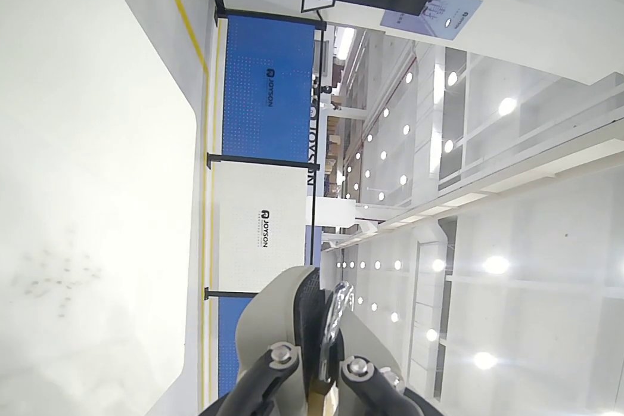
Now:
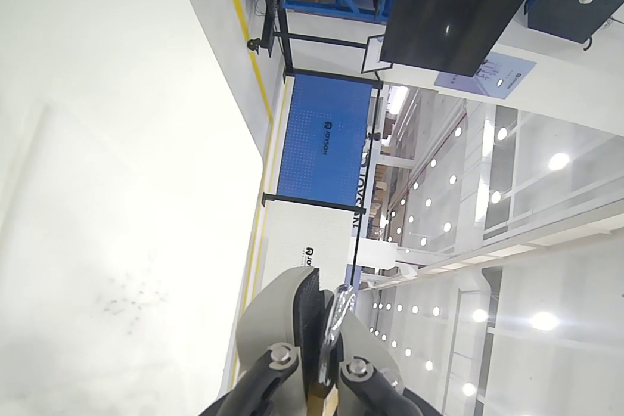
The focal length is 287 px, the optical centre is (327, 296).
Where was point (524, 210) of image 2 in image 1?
[475, 158]
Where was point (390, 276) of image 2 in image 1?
[350, 234]
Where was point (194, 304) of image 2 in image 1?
[137, 278]
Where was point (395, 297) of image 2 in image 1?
[357, 254]
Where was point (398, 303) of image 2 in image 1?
[361, 260]
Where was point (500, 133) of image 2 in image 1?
[451, 78]
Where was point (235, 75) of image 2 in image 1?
[158, 20]
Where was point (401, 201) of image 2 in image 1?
[357, 155]
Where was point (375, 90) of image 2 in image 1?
[319, 31]
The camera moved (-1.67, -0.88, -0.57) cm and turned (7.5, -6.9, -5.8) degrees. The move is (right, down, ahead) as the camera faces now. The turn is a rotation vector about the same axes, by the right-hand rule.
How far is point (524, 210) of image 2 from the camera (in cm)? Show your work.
In image 1: (475, 158)
Lens distortion: small
Corrected for the turn = (475, 158) rotated by (-7.5, 6.9, 5.8) degrees = (525, 211)
Shift in x = 525 − 524 = 1 px, too small to triangulate
Estimated depth ≈ 699.2 cm
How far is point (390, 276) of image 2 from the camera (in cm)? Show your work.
In image 1: (350, 234)
Lens distortion: small
Corrected for the turn = (350, 234) rotated by (-7.5, 6.9, 5.8) degrees = (389, 276)
Shift in x = 389 − 390 = -1 px, too small to triangulate
Estimated depth ≈ 1060.6 cm
